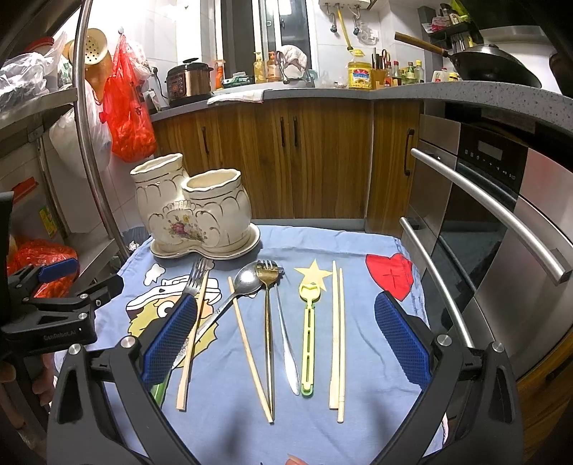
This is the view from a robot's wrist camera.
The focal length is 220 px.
**Question:** How far does pixel (348, 332) lie from the point of view of this shot?
A) 135 millimetres B) 203 millimetres
**Answer:** B

**Question:** What depth would a depth sensor at the camera report for pixel (398, 399)?
A) 221 millimetres B) 132 millimetres
**Answer:** B

**Question:** Pixel (354, 167) nearer to the lens than pixel (285, 230)?
A) Yes B) No
**Answer:** B

**Question:** I'd like to know which is nearer the camera: pixel (135, 211) or pixel (266, 381).
A) pixel (135, 211) B) pixel (266, 381)
**Answer:** B

**Question:** please estimate depth for pixel (221, 260)
A) 144 millimetres B) 315 millimetres
**Answer:** B

**Question:** Any idea how far pixel (348, 332) is from pixel (398, 399)?
A) 132 millimetres B) 90 millimetres
**Answer:** B

